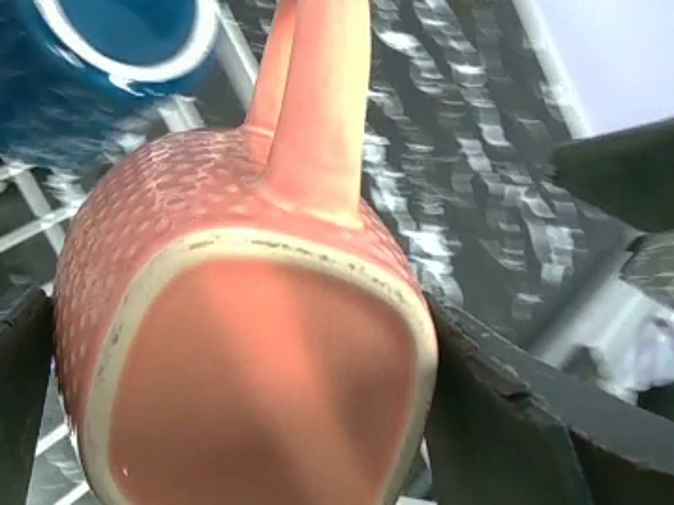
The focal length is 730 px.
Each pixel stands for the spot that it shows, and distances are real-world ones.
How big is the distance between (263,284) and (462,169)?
0.489m

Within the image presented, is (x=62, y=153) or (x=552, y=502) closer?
(x=552, y=502)

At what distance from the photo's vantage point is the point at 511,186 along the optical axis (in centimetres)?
61.2

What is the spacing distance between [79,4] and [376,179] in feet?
0.973

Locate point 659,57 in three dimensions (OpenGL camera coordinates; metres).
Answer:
(0.296, 0.181, -0.705)

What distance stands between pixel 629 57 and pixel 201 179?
69.6cm

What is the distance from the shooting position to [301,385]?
10.7 cm

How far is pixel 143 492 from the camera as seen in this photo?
0.106 meters

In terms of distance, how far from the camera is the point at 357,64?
0.125 meters

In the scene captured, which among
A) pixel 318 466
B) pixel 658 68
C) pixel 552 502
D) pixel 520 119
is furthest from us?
pixel 658 68

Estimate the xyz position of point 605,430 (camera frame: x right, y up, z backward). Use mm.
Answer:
(29, -20, -86)

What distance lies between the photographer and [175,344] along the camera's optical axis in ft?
0.332

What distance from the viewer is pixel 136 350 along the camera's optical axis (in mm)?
100

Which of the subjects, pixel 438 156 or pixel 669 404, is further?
pixel 438 156

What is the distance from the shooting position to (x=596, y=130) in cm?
77.5

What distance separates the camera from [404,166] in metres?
0.529

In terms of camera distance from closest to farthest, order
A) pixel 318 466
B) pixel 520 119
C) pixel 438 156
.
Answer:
pixel 318 466 < pixel 438 156 < pixel 520 119

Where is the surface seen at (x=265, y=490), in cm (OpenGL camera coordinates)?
(-1.1, -3.6, -11.1)

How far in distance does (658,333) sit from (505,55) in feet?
0.983

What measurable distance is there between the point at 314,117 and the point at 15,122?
196mm

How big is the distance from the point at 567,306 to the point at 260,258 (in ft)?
1.900

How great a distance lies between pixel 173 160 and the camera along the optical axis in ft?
0.411
